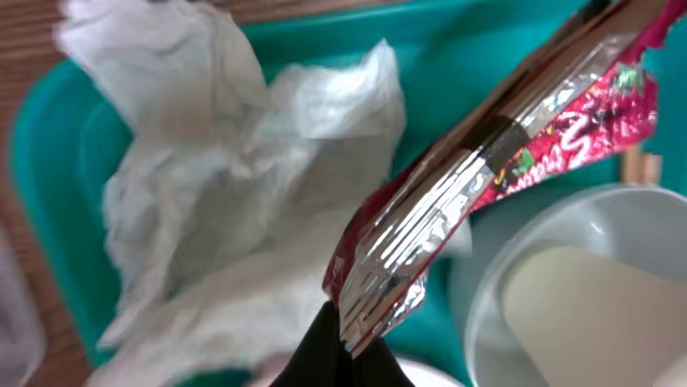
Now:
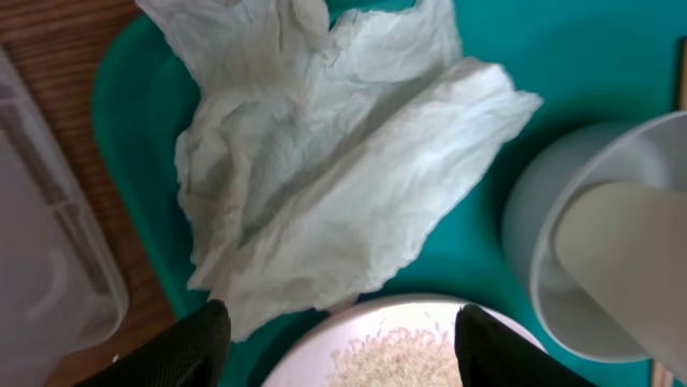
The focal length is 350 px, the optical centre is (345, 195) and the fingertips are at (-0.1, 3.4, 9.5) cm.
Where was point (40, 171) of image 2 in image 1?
out of view
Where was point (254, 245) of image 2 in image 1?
[176, 311]
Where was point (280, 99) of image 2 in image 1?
[214, 151]
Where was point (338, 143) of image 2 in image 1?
[275, 195]
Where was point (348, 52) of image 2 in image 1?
[287, 107]
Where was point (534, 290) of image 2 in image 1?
[469, 343]
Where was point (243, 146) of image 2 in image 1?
[172, 197]
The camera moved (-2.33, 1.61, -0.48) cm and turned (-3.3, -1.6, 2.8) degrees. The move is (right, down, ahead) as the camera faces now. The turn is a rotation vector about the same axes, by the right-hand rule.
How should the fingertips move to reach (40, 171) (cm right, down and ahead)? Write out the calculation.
In image 1: out of view, so can't triangulate
Estimated depth ≈ 15.2 cm
Right of the camera ≈ -13.4 cm
Down from the camera ≈ -1.0 cm
From the fingertips = (right, down, depth) - fingertips = (-13.4, -1.0, 15.2) - (-0.1, 3.4, 9.5) = (-13.3, -4.4, 5.7) cm
Between the fingers? no
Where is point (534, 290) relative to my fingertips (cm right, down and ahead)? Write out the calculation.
In image 1: (469, 343)
Lens distortion: small
Without the rotation = (469, 343) rotated by (3.3, 1.6, -2.8) degrees = (484, 315)
Disparity in x = 484 - 534 = -50 px
Pixels from centre = 484 - 345 = 139 px
Depth = (focal length × move right - pixels from centre × move ahead) / disparity = (350 × (-2.33) - 139 × (-0.48)) / (-50) = (-815.5 - (-66.72)) / (-50) = -748.78 / (-50) = 15.0 cm
Right of the camera = (x - centre x) × depth / focal length = (534 - 345) × 15.0 / 350 = 8.1 cm
Down from the camera = (y - centre y) × depth / focal length = (290 - 195) × 15.0 / 350 = 4.1 cm
From the fingertips = (right, down, depth) - fingertips = (8.1, 4.1, 15.0) - (-0.1, 3.4, 9.5) = (8.2, 0.7, 5.5) cm
Between the fingers? no
